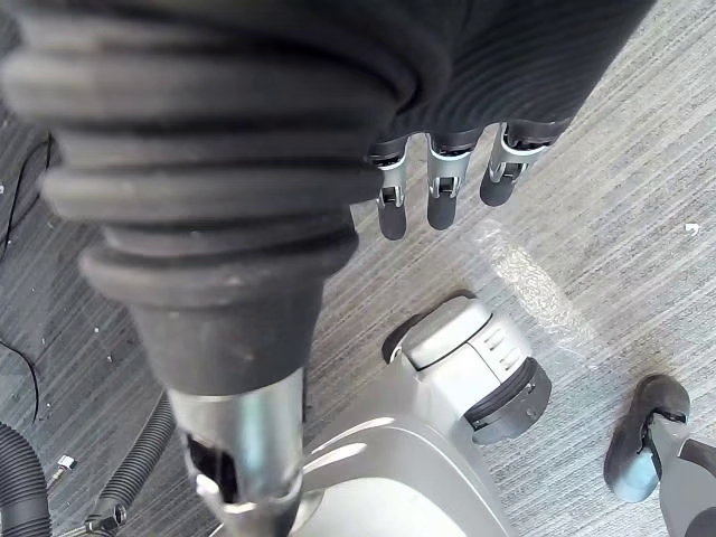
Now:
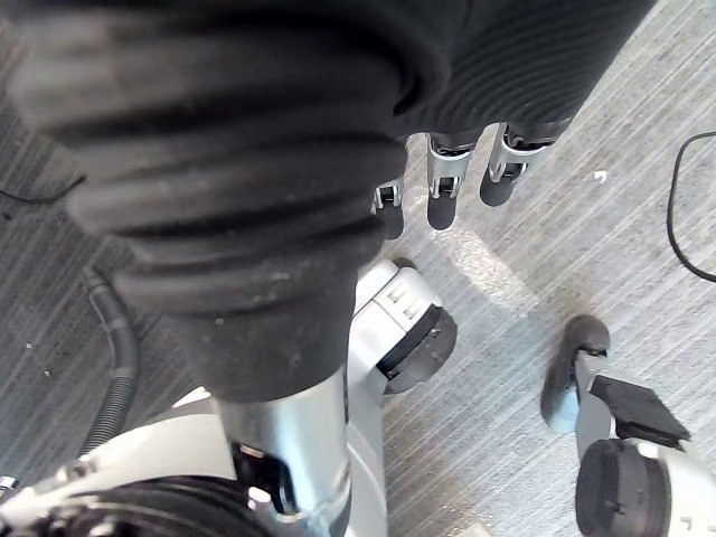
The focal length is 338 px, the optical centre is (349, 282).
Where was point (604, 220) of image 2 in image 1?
[693, 276]
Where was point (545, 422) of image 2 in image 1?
[608, 486]
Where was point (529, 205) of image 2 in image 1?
[610, 250]
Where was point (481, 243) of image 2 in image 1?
[552, 284]
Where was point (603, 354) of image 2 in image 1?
[682, 420]
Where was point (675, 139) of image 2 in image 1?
out of view
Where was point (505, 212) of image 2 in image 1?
[582, 254]
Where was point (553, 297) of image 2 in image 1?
[628, 351]
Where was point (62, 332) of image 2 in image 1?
[129, 322]
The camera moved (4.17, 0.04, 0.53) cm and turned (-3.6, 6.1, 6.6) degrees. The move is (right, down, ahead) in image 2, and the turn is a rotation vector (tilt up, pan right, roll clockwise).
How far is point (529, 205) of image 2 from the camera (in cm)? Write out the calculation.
Match in image 1: (610, 250)
Lens distortion: small
Without the rotation = (610, 250) rotated by (3.6, -6.1, -6.6) degrees = (553, 205)
Shift in x = 553 - 529 = 24 px
Pixels from centre = 553 - 349 = 204 px
Depth = (focal length * move right - pixels from centre * move ahead) / shift = (338 * 4.17 - 204 * 0.53) / 24 = (1409.46 - 108.12) / 24 = 1301.34 / 24 = 54.2 cm
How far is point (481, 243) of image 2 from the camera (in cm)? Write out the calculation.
Match in image 1: (552, 284)
Lens distortion: small
Without the rotation = (552, 284) rotated by (3.6, -6.1, -6.6) degrees = (504, 243)
Shift in x = 504 - 481 = 23 px
Pixels from centre = 504 - 349 = 155 px
Depth = (focal length * move right - pixels from centre * move ahead) / shift = (338 * 4.17 - 155 * 0.53) / 23 = (1409.46 - 82.15) / 23 = 1327.31 / 23 = 57.7 cm
